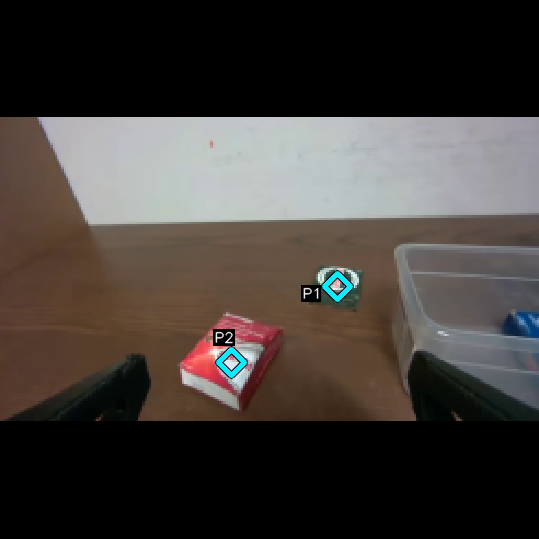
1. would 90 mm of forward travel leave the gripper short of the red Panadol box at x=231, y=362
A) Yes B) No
A
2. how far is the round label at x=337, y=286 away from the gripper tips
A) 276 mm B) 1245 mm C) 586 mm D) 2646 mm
A
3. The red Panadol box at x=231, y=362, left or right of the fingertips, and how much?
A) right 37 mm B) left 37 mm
B
